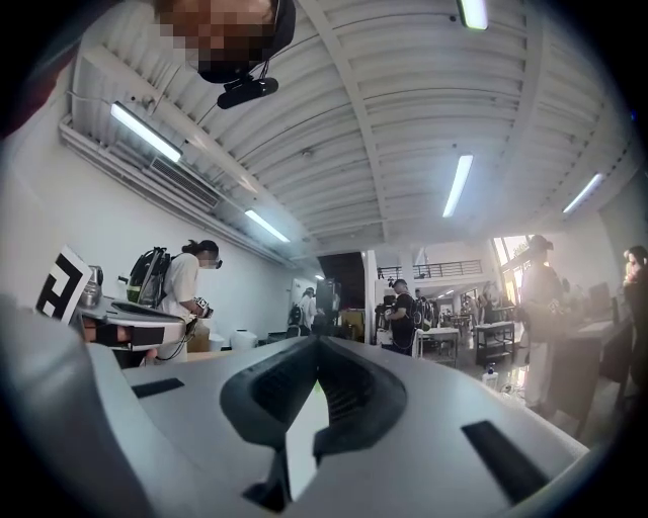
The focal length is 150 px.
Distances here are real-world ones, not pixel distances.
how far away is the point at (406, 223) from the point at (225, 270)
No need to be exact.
Roughly 390 cm in a straight line.
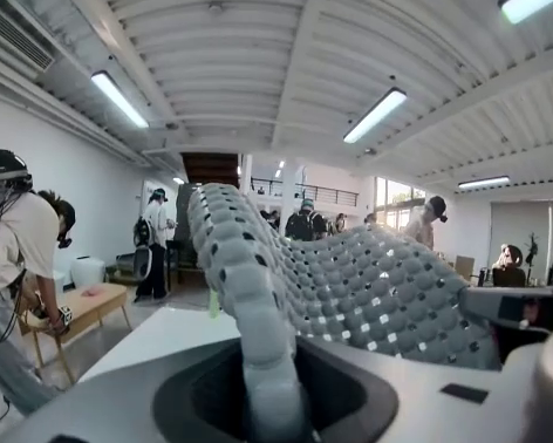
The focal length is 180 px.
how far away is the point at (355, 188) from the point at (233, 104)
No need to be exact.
Roughly 457 cm in a straight line.
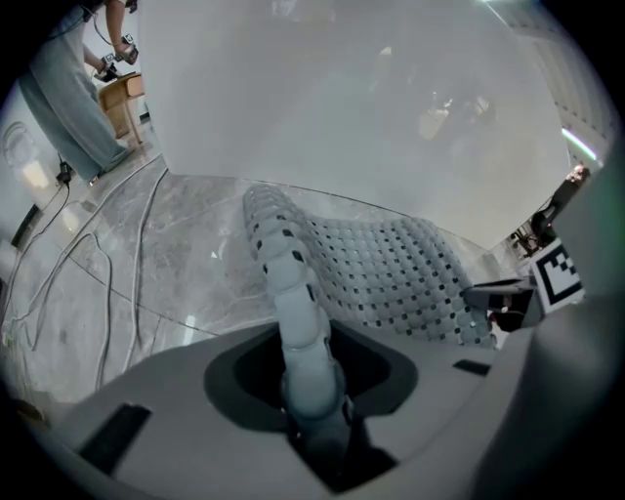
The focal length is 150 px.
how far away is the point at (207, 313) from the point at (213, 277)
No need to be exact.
Roughly 6 cm in a straight line.
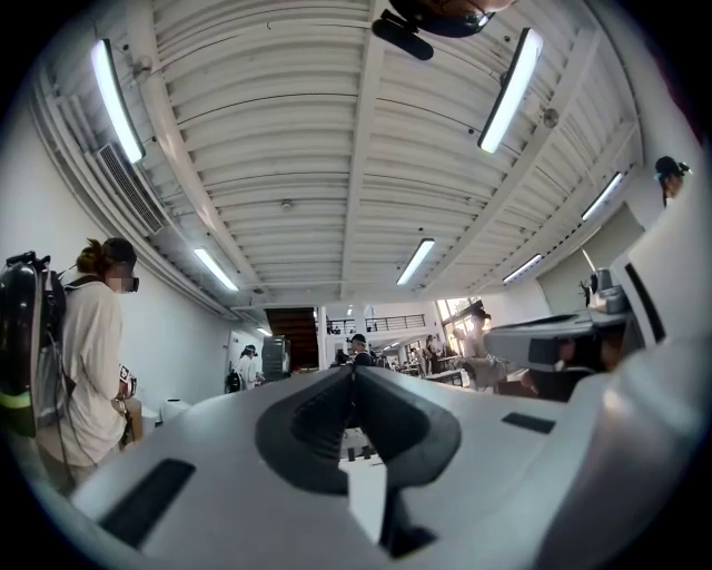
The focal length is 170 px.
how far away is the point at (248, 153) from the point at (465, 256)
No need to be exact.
Roughly 366 cm in a straight line.
